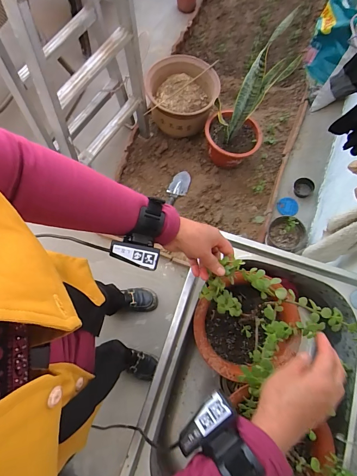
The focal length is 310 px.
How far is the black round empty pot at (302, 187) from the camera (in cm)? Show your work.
Endpoints: (293, 187), (314, 187)
Real span: about 10.6 cm
Span in the image = 314 - 293 = 21 px
Depth = focal length * real span / span in the image = 310 * 10.6 / 21 = 156.5 cm
